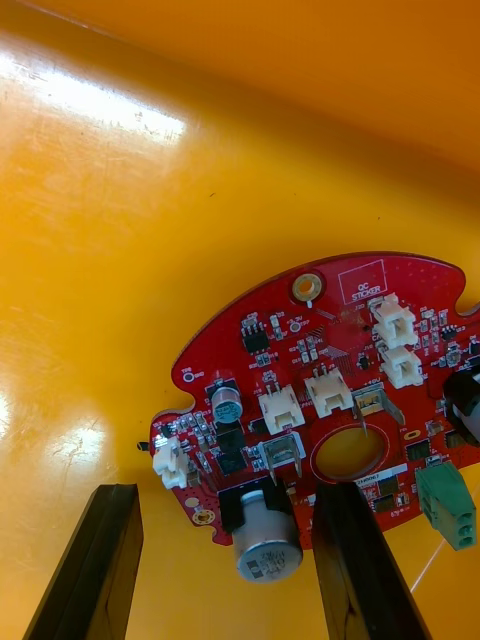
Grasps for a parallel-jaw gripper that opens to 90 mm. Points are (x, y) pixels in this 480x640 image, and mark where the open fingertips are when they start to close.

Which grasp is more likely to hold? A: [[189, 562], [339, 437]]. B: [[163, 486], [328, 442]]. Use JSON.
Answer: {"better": "A", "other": "slips"}

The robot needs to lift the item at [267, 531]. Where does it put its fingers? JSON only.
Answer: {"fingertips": [[178, 527], [333, 492]]}

